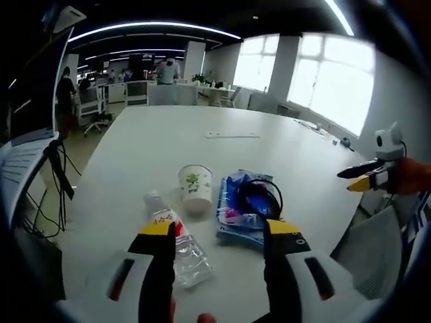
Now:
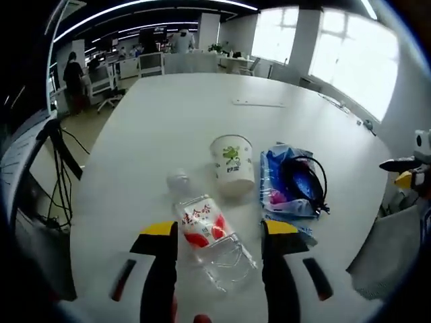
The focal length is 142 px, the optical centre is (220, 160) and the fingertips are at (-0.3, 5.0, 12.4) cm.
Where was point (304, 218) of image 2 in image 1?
[258, 230]
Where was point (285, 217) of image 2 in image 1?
[237, 229]
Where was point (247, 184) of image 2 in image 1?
[204, 202]
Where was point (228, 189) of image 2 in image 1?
[190, 206]
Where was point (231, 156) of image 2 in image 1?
[192, 181]
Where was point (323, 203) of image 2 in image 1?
[279, 217]
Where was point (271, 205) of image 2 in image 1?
[225, 219]
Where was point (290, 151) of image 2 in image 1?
[246, 176]
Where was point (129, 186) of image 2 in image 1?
[114, 202]
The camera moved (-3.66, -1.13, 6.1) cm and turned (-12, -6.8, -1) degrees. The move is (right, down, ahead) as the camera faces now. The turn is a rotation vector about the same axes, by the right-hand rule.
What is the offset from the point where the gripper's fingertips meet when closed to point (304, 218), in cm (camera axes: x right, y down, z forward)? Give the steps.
In image 1: (258, 230)
Lens distortion: too large to triangulate
Estimated depth ≈ 18.7 cm
Right of the camera ≈ 13.7 cm
Down from the camera ≈ 9.4 cm
From the fingertips = (right, down, depth) − fingertips = (13.7, 9.4, 18.7) − (-0.3, 5.0, 12.4) = (14.0, 4.4, 6.3) cm
Between the fingers? no
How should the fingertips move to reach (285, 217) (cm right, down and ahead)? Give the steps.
In image 1: (237, 229)
Lens distortion: too large to triangulate
Estimated depth ≈ 18.5 cm
Right of the camera ≈ 9.8 cm
Down from the camera ≈ 8.5 cm
From the fingertips = (right, down, depth) − fingertips = (9.8, 8.5, 18.5) − (-0.3, 5.0, 12.4) = (10.1, 3.5, 6.1) cm
Between the fingers? no
